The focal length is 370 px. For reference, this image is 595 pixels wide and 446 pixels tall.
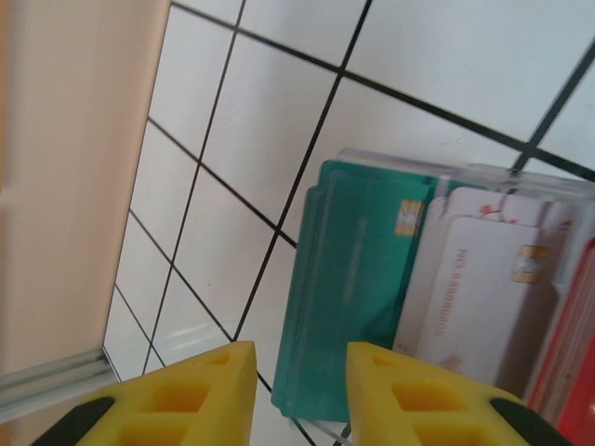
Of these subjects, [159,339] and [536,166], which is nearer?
[536,166]

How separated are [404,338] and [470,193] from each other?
49 mm

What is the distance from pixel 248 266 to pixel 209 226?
2.07 inches

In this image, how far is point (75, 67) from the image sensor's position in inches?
12.47

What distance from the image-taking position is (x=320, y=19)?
0.656 ft

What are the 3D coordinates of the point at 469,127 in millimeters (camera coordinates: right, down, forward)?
(72, -40, 151)

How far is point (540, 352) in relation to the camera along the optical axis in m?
0.10

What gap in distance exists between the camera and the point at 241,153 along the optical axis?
0.25 meters

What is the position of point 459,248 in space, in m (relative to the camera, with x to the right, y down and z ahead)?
(0.044, 0.006, 0.098)

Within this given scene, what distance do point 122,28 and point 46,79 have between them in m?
0.08

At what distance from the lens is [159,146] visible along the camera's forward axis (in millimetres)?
330

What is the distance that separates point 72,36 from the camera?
304 millimetres

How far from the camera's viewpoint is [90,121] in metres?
0.35

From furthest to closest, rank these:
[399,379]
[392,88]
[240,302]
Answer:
[240,302]
[392,88]
[399,379]

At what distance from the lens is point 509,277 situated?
0.10 meters

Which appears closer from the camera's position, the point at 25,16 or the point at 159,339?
the point at 25,16

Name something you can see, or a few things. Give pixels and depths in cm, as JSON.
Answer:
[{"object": "teal card", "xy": [353, 280], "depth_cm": 11.7}]

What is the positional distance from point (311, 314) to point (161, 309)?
10.54 inches
